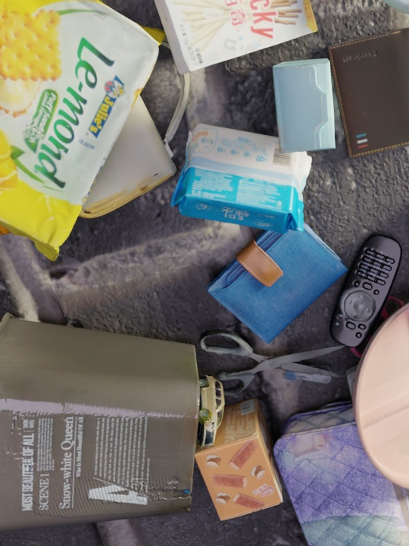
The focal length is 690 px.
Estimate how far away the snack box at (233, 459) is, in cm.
82.3
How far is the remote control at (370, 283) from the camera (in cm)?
80.0
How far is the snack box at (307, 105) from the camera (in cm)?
66.6
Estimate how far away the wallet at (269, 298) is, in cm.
79.0
